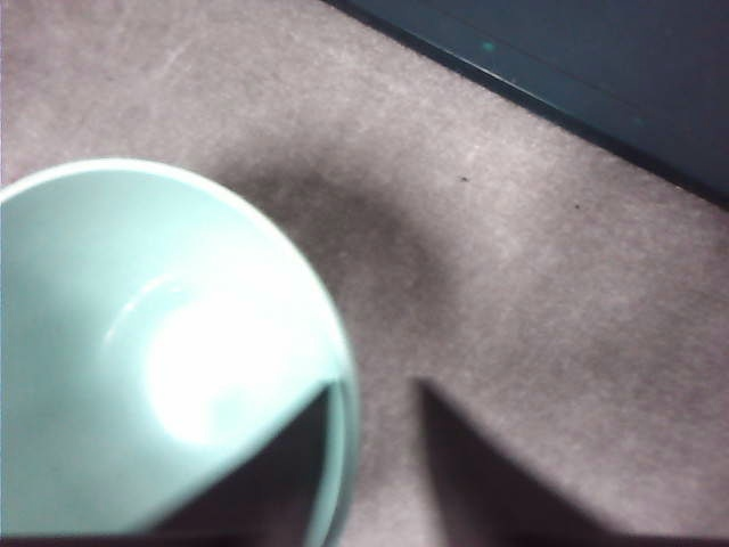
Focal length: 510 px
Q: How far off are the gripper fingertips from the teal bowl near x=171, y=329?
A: About 7.5 centimeters.
